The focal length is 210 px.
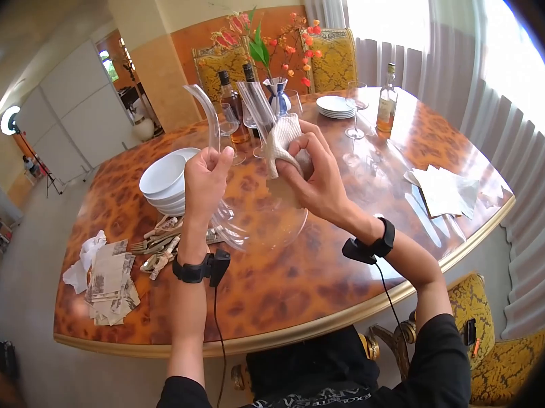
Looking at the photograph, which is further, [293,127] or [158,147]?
[158,147]

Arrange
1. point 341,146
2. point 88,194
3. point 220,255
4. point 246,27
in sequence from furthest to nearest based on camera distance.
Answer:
point 88,194 → point 341,146 → point 246,27 → point 220,255

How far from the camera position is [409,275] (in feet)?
1.000

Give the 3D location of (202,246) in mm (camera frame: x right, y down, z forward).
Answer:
(-110, 67, 314)

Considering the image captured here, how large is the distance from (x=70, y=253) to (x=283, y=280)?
888 millimetres

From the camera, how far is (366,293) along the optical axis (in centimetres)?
39.9

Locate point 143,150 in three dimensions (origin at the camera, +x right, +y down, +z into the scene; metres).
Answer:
(-0.693, -0.298, 0.953)

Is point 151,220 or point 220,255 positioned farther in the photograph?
point 151,220

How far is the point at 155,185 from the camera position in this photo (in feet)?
1.820

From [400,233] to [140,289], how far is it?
2.042ft

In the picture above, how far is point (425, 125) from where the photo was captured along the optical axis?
76.5 cm

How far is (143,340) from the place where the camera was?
0.362 m

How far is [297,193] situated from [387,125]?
27.50 inches

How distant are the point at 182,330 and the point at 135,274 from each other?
1.006 feet

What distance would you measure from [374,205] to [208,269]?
0.455 metres

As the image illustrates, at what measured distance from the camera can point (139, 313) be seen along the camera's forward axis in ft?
1.346

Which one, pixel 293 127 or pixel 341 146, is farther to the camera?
pixel 341 146

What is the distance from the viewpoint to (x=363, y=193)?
56.6cm

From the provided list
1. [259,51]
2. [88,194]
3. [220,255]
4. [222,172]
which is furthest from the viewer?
[88,194]

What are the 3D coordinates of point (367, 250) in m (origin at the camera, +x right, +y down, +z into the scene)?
(0.165, 0.079, 0.328)

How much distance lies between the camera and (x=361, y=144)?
0.710 meters

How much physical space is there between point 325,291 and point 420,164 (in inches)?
22.47

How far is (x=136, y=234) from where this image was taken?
58.1 cm
